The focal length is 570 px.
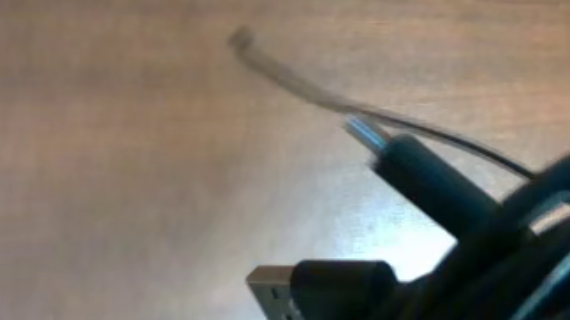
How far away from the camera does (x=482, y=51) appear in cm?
41.5

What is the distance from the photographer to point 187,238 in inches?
12.76

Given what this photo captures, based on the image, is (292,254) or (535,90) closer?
(292,254)

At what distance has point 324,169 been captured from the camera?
0.360 metres

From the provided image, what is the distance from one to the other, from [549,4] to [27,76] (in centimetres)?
38.2

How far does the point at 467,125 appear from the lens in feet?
1.346

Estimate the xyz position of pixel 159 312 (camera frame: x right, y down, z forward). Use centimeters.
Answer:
(-6.5, 8.1, 31.9)

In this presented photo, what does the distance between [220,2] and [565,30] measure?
0.996 feet

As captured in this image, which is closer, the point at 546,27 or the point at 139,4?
the point at 139,4

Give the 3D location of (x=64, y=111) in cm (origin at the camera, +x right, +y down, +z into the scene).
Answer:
(-10.3, -2.3, 29.6)

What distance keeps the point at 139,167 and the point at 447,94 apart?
21.7 centimetres

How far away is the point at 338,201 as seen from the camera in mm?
365

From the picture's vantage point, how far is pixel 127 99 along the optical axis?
0.308 metres

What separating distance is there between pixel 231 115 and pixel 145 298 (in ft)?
0.354

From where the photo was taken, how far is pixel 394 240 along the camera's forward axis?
0.386 metres

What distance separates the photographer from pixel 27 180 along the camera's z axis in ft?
0.954

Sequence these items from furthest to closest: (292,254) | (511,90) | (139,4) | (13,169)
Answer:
(511,90)
(292,254)
(139,4)
(13,169)

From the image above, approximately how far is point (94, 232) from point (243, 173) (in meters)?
0.083

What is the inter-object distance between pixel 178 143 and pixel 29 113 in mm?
70

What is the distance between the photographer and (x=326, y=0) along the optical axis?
0.355 m

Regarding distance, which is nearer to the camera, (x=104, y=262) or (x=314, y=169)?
(x=104, y=262)

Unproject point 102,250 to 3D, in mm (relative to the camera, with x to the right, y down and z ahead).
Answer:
(-89, 46, 306)

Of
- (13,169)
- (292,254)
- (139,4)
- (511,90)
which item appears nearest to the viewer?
(13,169)
